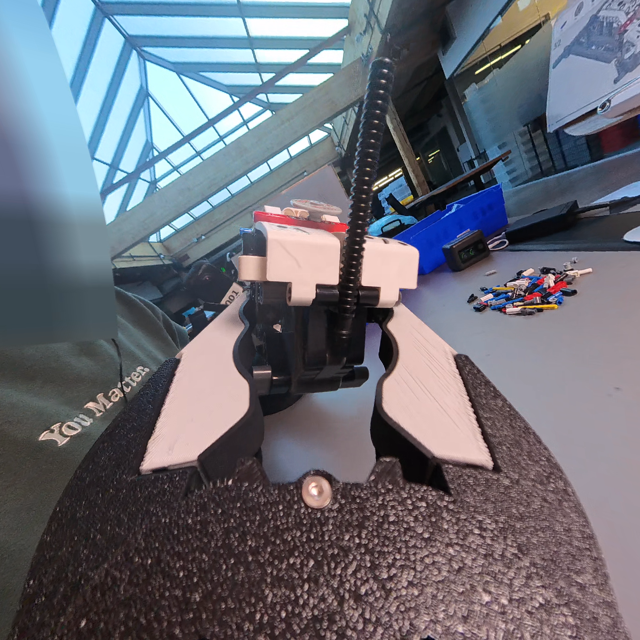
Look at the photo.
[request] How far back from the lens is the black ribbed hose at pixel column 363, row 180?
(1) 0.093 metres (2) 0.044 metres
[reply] 1
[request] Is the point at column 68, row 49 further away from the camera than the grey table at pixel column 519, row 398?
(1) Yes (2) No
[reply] 1
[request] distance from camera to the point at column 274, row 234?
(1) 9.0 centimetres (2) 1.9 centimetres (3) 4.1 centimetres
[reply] 1
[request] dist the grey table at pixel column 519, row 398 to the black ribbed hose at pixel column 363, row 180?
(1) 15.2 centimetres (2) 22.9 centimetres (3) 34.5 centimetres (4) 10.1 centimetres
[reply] 2
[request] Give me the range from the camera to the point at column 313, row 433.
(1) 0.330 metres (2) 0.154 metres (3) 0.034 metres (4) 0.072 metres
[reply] 1
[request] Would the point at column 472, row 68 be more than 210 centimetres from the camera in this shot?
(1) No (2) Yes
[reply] 2
